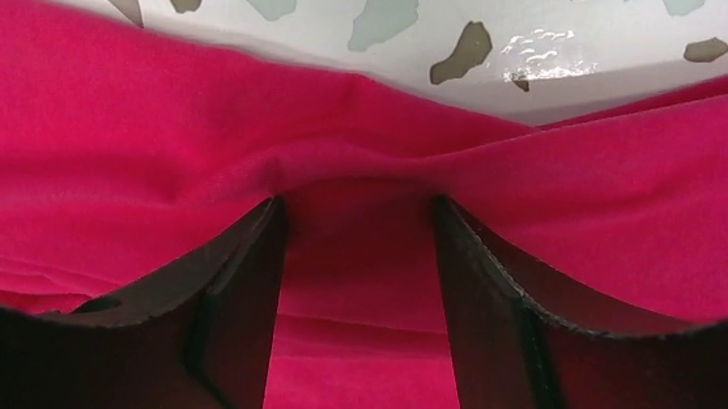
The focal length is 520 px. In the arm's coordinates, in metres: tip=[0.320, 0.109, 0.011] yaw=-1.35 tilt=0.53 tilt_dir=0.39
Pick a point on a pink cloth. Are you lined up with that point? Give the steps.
Pink cloth: at (101, 144)
Spot straight below the gripper: (358, 211)
Gap right in the image ~ -0.075 m
Gap up in the image ~ 0.019 m
Image right, in the arm's axes = (cos(yaw), sin(yaw)) = (cos(-1.35), sin(-1.35)) = (0.219, -0.976)
Image up, in the arm's axes = (-sin(yaw), cos(yaw)) = (0.976, 0.219)
Move = gap right * image right + gap up * image up = -0.075 * (0.219, -0.976) + 0.019 * (0.976, 0.219) = (0.002, 0.077) m
New position = tip + move = (0.320, 0.109) + (0.002, 0.077) = (0.322, 0.186) m
Distance to move = sqrt(0.002**2 + 0.077**2) = 0.077 m
Lined up (within 0.02 m)? 0.077 >= 0.02, so no
